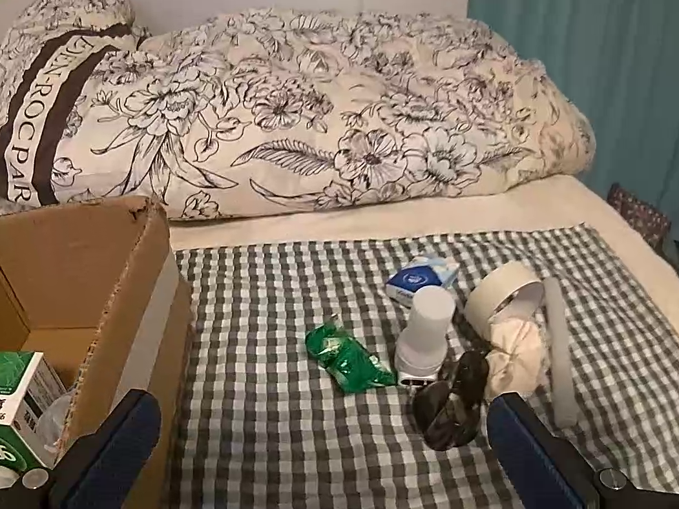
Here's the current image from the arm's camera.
Regarding the picture, is the brown cardboard box at 84,285 down or up from the green plastic packet?
Options: up | down
up
Look at the brown cardboard box at 84,285: is the green plastic packet to its left or its right in the photo?
Options: left | right
right
Would the green plastic packet turn out too wide for fingers spreading to 2 in?
Options: No | Yes
No
